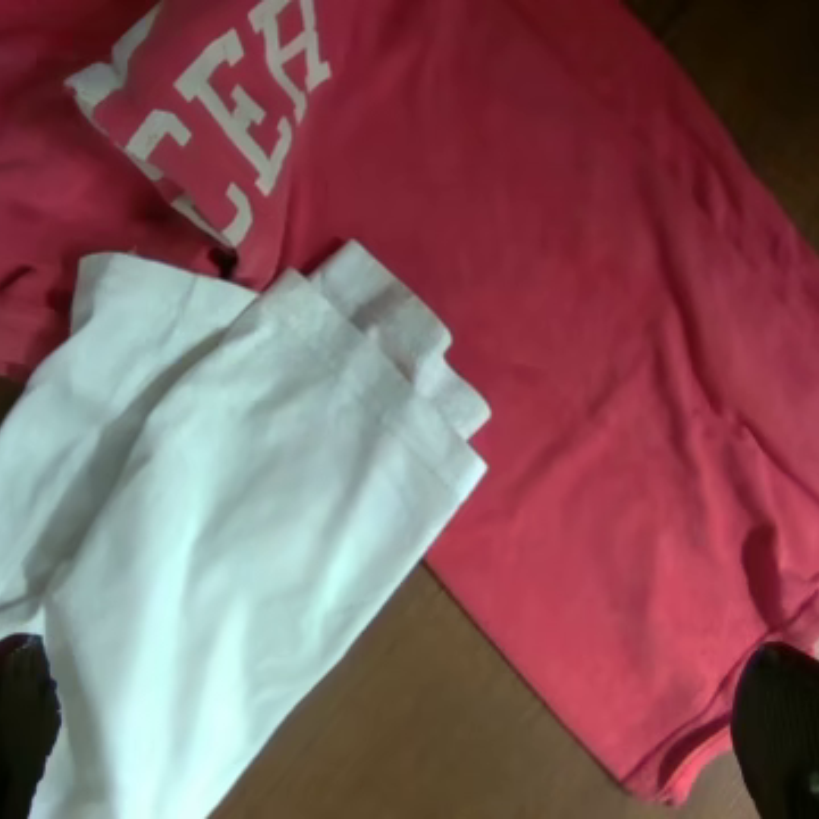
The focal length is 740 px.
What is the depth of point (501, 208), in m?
0.333
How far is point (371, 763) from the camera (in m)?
0.335
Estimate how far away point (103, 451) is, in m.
0.308
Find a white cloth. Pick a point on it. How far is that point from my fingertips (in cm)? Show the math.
Where the fingertips would meet: at (392, 678), depth ≈ 9.5 cm
White cloth: at (230, 474), depth ≈ 30.3 cm
Forward = object depth − fingertip depth = 30.3 − 9.5 = 20.8 cm
Right of the fingertips ≈ -6.7 cm
Down from the fingertips ≈ -0.7 cm
Straight-line distance = √(forward² + right² + down²) = √(20.8² + (-6.7)² + (-0.7)²) = 21.9 cm
